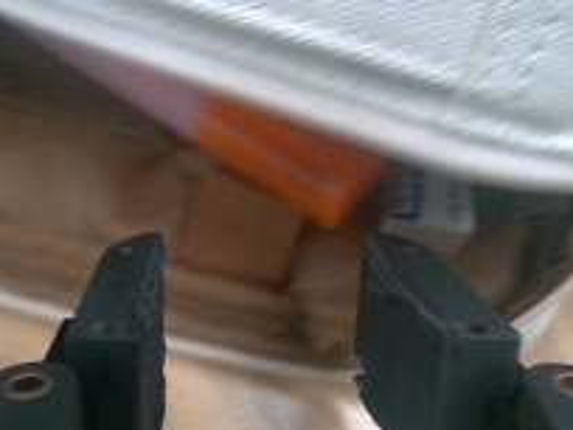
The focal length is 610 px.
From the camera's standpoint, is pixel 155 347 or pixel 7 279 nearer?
pixel 155 347

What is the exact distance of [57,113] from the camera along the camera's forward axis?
0.160 meters

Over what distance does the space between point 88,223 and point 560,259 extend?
11.2 centimetres

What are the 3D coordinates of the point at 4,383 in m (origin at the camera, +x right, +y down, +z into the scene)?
(-0.032, 0.019, 0.065)

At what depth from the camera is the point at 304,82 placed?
97mm

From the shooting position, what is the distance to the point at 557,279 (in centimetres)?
15.0

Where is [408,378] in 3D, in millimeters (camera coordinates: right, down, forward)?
(16, 22, 83)

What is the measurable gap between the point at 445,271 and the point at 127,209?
0.281 ft

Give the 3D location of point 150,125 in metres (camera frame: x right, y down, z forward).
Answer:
(-0.036, -0.023, 0.158)

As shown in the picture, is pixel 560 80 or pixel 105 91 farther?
pixel 105 91

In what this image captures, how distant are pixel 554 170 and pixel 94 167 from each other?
0.348 feet

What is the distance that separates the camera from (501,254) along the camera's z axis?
0.149 meters

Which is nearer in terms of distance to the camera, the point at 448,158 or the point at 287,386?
the point at 448,158

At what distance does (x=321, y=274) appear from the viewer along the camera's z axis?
143mm

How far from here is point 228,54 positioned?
0.097m

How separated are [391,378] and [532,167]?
0.122 ft

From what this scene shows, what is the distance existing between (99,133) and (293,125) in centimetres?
5.4

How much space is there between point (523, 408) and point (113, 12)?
82 millimetres

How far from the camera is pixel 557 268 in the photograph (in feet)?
0.493

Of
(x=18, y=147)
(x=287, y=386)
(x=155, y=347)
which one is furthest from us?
(x=18, y=147)

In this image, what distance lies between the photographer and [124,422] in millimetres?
71

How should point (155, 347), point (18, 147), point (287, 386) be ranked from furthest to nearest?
1. point (18, 147)
2. point (287, 386)
3. point (155, 347)

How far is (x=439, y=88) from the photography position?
92 millimetres
